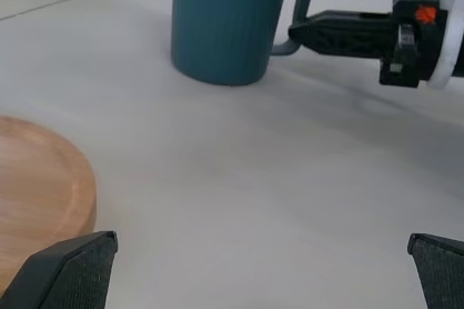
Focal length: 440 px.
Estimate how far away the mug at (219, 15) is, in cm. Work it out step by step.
Actual size ≈ 7.2 cm
Edge pixels: (172, 15), (280, 15)
Size in the image = 280 - 172 = 108 px
Depth = focal length * actual size / size in the image = 440 * 7.2 / 108 = 29.3 cm
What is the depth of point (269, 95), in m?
0.31
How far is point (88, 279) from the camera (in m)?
0.09
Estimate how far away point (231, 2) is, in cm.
26.6
